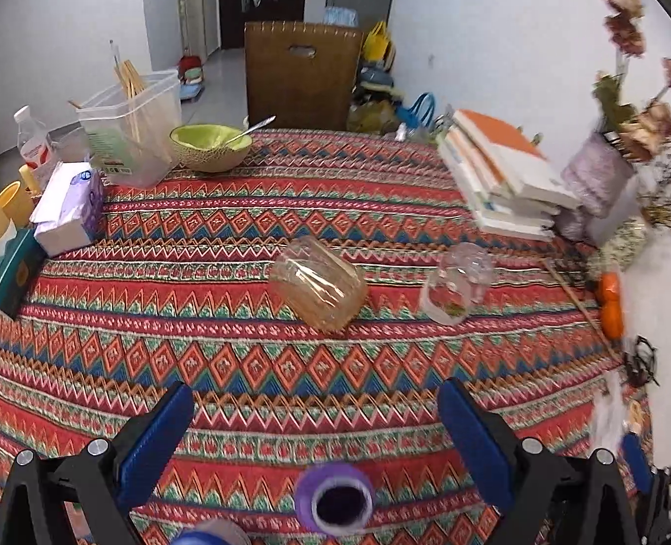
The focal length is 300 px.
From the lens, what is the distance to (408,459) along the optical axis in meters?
0.267

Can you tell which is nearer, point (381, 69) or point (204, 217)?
point (204, 217)

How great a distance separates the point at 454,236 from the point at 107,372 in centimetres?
52.5

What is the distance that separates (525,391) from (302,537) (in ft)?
1.049

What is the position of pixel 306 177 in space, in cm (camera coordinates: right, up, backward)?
(-4.7, 16.1, -49.8)

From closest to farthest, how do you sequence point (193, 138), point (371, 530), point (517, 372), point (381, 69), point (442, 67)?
point (371, 530), point (517, 372), point (193, 138), point (442, 67), point (381, 69)

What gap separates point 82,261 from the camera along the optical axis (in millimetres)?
352

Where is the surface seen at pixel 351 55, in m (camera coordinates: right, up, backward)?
(0.066, 0.729, -0.830)

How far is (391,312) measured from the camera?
36.6 cm

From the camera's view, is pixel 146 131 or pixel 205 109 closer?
pixel 146 131

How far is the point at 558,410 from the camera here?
30.6cm

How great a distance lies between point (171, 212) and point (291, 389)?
0.331 meters

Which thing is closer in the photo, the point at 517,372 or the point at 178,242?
the point at 517,372

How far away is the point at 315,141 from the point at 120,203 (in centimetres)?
39.0

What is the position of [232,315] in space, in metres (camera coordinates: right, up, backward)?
(-0.121, -0.050, -0.338)

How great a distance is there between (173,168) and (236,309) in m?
0.316

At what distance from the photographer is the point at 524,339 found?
36.5 cm

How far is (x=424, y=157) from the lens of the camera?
59.1cm

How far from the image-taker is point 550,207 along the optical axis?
44.1 centimetres

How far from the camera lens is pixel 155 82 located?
0.397 meters

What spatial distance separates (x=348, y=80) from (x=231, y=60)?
341.8cm

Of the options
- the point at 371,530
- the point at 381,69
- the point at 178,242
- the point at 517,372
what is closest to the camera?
the point at 371,530

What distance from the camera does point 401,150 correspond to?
59.4 cm
